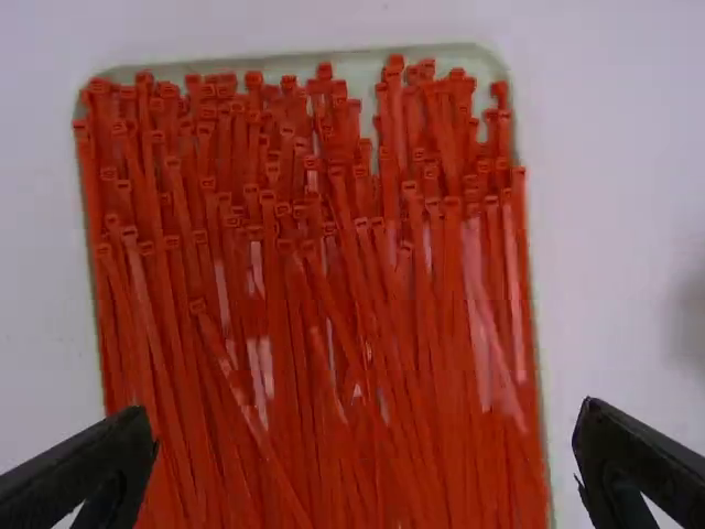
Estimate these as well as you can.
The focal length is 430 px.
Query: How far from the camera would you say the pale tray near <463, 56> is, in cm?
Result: Maybe 26.6 cm.
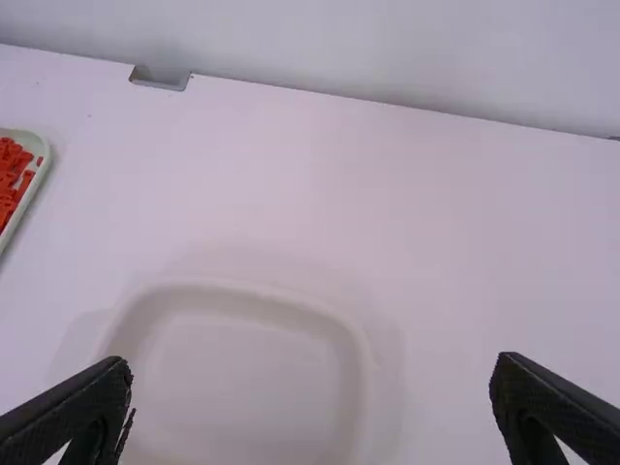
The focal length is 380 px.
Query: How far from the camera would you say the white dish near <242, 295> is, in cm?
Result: Maybe 29.6 cm.
